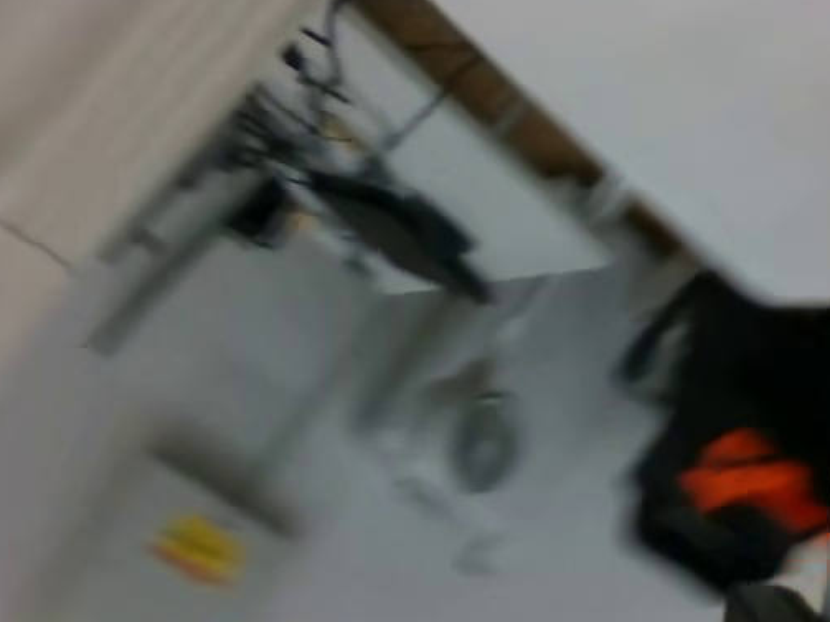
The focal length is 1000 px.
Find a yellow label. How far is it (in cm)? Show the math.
Position in the image: (190, 543)
Opposite edges: (165, 526), (240, 575)
Size in pixels = √((240 − 165)² + (575 − 526)²) = 90 px
Real size ≈ 21.2 cm
Distance from the camera = focal length × real size ÷ size in pixels = 1000 × 21.2 ÷ 90 = 235.6 cm
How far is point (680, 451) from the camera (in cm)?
195.5
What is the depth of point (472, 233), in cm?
130.8
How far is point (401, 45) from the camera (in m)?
1.011
